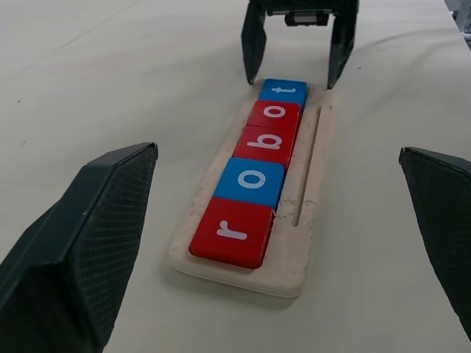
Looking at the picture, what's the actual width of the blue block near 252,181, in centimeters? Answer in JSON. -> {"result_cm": 2.9}
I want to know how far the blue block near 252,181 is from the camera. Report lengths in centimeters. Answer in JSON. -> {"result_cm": 17.3}
